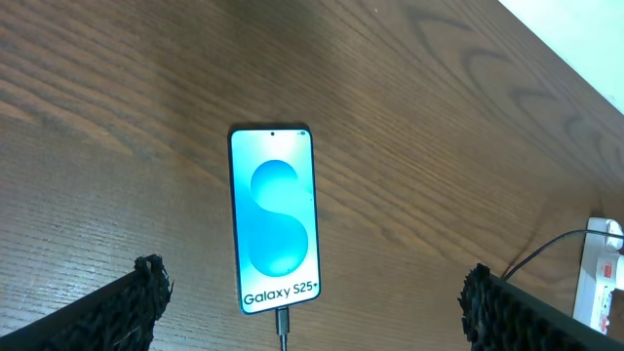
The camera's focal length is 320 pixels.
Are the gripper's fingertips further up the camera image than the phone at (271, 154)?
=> No.
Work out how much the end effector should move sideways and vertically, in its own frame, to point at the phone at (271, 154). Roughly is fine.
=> Move 37 millimetres left and 32 millimetres down.
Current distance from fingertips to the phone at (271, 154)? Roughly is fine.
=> Around 189 millimetres to the phone.
